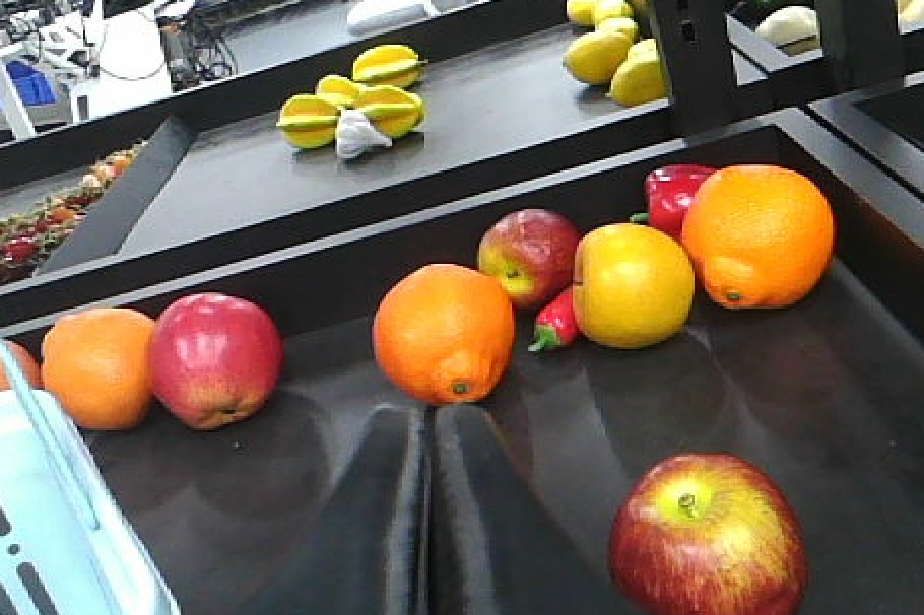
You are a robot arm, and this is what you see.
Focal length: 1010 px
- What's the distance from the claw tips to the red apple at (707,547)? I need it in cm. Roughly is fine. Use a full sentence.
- The red apple at (707,547) lies roughly 31 cm from the fingertips.
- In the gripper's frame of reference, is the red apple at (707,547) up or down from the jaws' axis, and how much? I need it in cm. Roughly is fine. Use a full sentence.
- For the arm to point straight at the red apple at (707,547), its up/down shift in gripper coordinates is 18 cm down.
